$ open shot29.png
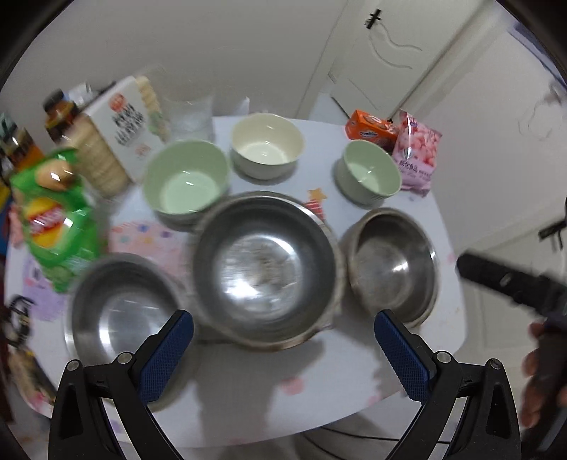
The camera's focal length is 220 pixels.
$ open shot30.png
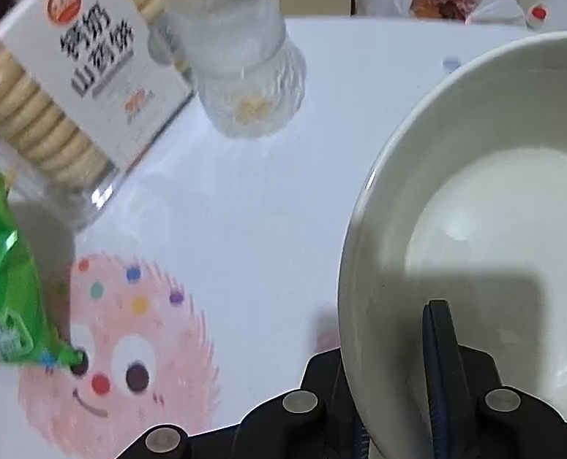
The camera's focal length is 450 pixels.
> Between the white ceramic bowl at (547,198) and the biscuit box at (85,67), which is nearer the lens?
the white ceramic bowl
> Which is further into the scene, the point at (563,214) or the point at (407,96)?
the point at (407,96)
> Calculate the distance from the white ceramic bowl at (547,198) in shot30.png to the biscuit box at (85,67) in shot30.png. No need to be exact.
277 millimeters
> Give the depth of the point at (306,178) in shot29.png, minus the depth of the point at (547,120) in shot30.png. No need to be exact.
248 millimeters
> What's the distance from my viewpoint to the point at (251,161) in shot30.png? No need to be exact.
322 millimeters
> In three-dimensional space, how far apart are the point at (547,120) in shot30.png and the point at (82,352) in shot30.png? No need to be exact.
318 millimeters
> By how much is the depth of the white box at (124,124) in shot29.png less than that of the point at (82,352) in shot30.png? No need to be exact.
100 millimeters
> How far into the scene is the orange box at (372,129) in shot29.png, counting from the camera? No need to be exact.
380 millimeters
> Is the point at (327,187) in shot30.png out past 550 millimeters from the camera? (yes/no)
no
